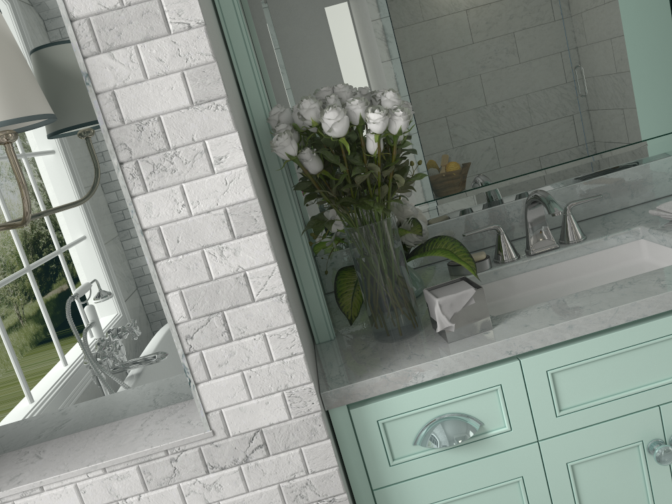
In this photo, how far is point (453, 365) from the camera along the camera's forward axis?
4.37 feet

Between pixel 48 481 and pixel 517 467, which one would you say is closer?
pixel 48 481

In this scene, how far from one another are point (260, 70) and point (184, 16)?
81 cm

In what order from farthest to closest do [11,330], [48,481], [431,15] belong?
[431,15] > [11,330] > [48,481]

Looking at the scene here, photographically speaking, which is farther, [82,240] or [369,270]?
[369,270]

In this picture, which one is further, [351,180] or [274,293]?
[351,180]

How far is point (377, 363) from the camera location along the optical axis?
4.55 ft

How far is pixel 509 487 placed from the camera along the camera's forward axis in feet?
4.67

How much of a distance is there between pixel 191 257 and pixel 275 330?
225 mm

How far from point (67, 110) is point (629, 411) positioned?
4.73 feet

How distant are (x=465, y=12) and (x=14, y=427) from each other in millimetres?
1724

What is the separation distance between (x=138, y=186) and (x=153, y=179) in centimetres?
3

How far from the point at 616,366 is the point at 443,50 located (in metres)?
1.09

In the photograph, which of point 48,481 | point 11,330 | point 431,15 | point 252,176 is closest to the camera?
point 252,176

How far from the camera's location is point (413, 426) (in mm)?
1370

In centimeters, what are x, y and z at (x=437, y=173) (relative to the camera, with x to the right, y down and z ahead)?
(34, -26, 197)

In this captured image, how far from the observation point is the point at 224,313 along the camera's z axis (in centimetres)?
120

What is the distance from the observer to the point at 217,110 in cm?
111

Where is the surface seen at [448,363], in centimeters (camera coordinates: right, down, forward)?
(25, 25, 133)

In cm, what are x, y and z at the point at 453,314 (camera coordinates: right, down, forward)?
(27, 14, 136)

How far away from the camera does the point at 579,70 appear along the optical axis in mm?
1934

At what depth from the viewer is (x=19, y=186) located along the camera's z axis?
1072 mm

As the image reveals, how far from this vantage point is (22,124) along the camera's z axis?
1.14m
